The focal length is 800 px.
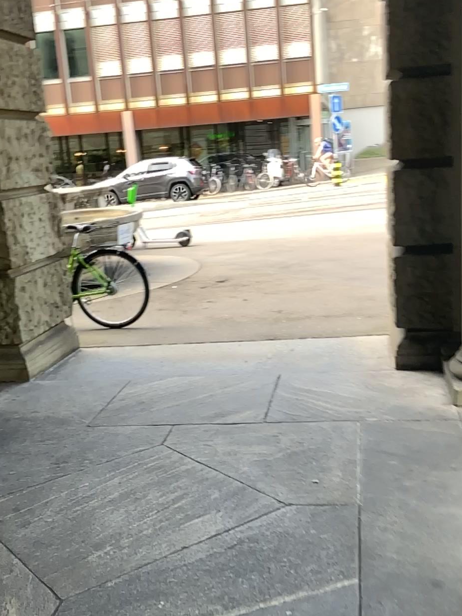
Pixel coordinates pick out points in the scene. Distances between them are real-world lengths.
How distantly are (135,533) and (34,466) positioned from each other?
955 millimetres

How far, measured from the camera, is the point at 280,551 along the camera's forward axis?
281 cm

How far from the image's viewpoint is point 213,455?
3744 millimetres

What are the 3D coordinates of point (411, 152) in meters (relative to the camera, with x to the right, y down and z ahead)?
(1.07, -0.92, 4.73)

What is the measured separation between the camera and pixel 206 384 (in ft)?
16.1

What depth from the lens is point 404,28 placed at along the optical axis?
4571 millimetres

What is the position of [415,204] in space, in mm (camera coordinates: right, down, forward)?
(1112, -622, 4821)

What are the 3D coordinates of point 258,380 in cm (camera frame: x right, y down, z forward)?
(17, 45, 490)

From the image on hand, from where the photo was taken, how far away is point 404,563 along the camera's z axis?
2.66 metres

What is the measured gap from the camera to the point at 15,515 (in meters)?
3.28

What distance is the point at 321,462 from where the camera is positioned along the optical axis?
11.7 feet

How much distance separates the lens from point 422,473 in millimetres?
3357

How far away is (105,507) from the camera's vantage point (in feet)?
10.8
